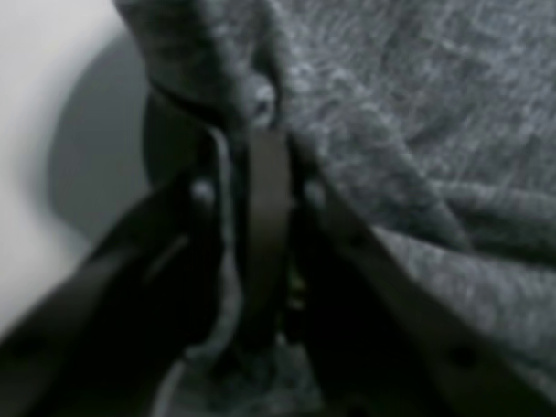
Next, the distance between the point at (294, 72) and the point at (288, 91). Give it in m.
0.006 m.

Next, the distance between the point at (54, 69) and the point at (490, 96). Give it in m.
0.133 m.

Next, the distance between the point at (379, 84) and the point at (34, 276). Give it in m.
0.113 m.

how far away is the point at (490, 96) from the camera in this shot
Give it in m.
0.162 m.

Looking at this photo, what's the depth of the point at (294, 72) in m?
0.119 m.

